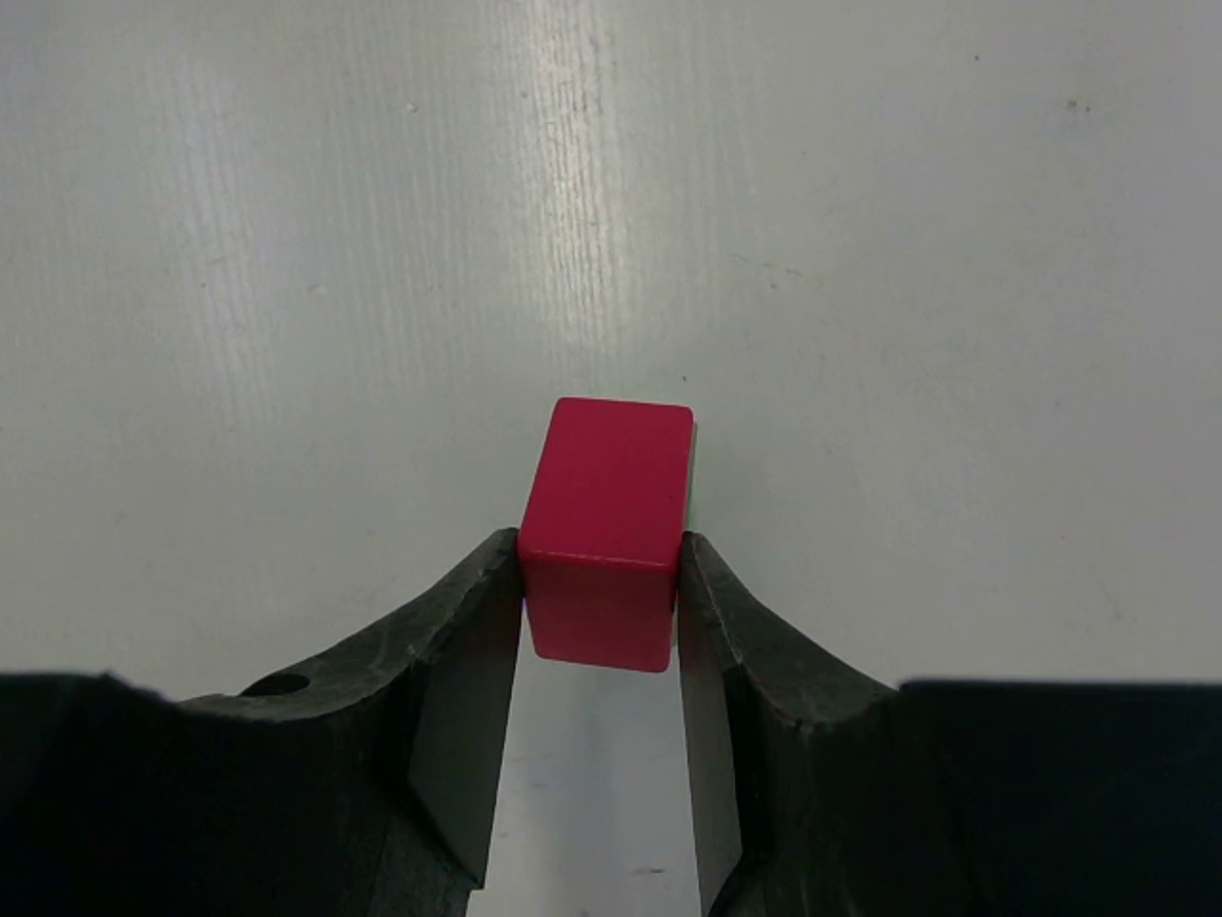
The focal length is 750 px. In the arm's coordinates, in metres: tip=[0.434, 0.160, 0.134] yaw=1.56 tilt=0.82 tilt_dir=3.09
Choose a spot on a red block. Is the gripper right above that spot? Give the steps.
Red block: at (600, 535)
Where the gripper would land: (598, 549)
Gap right in the picture ≈ 0.001 m
Gap up in the picture ≈ 0.004 m
Picture right, in the arm's axes = (cos(yaw), sin(yaw)) = (cos(1.56), sin(1.56)) = (0.011, 1.000)
Picture up, in the arm's axes = (-sin(yaw), cos(yaw)) = (-1.000, 0.011)
Move = gap right · picture right + gap up · picture up = 0.001 · (0.011, 1.000) + 0.004 · (-1.000, 0.011) = (-0.004, 0.001) m
New position = tip + move = (0.434, 0.160) + (-0.004, 0.001) = (0.430, 0.161) m
Distance to move = √((-0.004)² + 0.001²) = 0.004 m
Lined up (within 0.02 m)? 0.004 < 0.02, so yes
